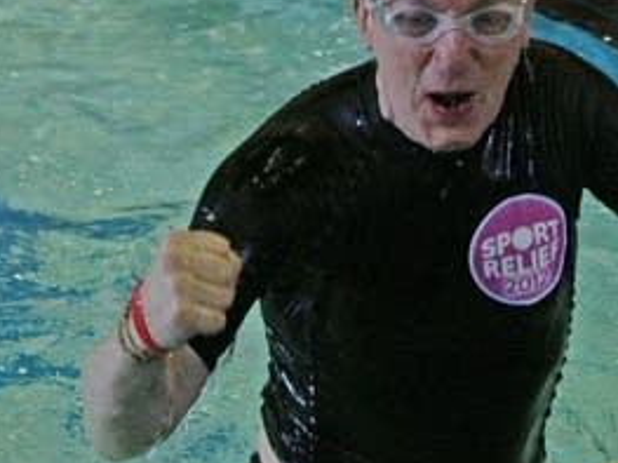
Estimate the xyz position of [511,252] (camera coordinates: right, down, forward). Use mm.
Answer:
(249, 26, 2714)

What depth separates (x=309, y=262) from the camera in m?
2.74

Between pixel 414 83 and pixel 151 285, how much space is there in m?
0.42

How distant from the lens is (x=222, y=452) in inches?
163

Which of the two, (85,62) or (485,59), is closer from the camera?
(485,59)

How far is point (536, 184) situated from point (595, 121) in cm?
14

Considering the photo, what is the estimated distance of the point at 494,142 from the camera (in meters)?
2.71

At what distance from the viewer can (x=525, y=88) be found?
2.77 meters

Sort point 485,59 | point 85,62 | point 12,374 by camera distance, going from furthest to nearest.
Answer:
point 85,62 → point 12,374 → point 485,59

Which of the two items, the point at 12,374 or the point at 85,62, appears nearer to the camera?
the point at 12,374

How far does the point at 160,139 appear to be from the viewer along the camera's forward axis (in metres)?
5.45

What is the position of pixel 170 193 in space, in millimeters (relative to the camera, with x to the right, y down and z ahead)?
(-322, -88, 5159)

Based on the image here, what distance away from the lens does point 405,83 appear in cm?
259

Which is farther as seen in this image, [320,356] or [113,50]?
[113,50]

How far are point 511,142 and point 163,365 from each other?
1.76ft

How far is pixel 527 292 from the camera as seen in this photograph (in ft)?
8.97

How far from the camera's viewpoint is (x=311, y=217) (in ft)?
8.84

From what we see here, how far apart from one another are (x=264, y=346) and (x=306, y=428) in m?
1.62

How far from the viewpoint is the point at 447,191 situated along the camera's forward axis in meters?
2.69

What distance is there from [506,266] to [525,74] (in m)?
0.25

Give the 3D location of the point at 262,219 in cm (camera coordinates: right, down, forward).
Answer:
(-6, -1, 267)

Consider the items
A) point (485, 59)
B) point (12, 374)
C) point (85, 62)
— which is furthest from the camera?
point (85, 62)

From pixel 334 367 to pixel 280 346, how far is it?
0.34 ft
